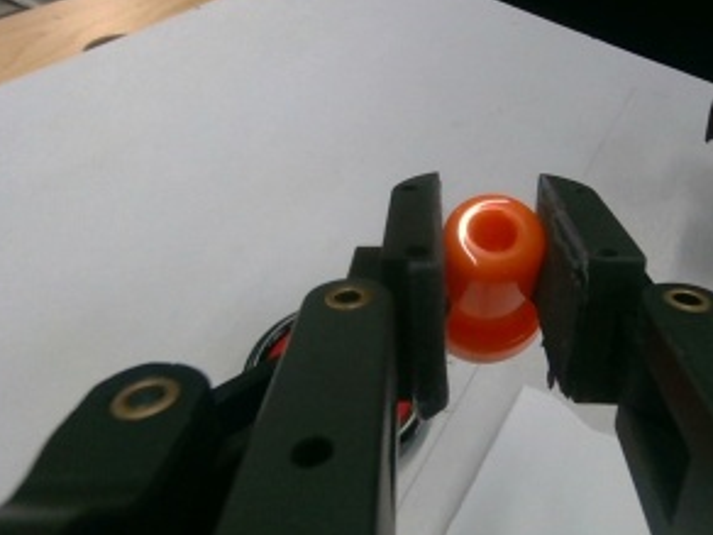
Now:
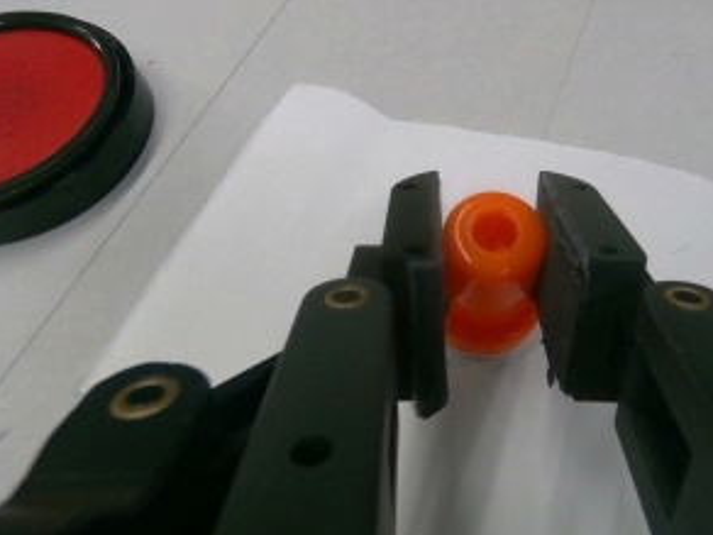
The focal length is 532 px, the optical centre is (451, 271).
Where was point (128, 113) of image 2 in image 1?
hidden
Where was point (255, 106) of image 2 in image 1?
[497, 399]
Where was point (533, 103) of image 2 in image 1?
hidden
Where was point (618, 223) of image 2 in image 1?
on the gripper
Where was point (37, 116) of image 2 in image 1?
hidden
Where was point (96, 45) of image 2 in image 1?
hidden
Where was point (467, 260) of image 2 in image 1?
moved
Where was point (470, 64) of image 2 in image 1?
hidden
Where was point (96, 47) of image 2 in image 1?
hidden
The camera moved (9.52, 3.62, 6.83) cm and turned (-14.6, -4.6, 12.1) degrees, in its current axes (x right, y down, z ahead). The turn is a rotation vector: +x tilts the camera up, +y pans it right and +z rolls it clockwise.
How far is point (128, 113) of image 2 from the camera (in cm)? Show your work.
Match in image 1: hidden, so can't triangulate
Estimated depth ~ 13.5 cm
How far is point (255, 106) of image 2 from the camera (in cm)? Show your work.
Match in image 1: (497, 399)
Lens distortion: small
With the camera's turn undone = (497, 399) rotated by (14.6, 4.6, -12.1) degrees = (550, 246)
Parallax in x = 550 - 255 = 295 px
Pixels from centre = 550 - 451 = 99 px
Depth = (focal length * move right - pixels from centre * move ahead) / parallax = (532 * 9.52 - 99 * 6.83) / 295 = (5064.64 - 676.17) / 295 = 4388.47 / 295 = 14.9 cm
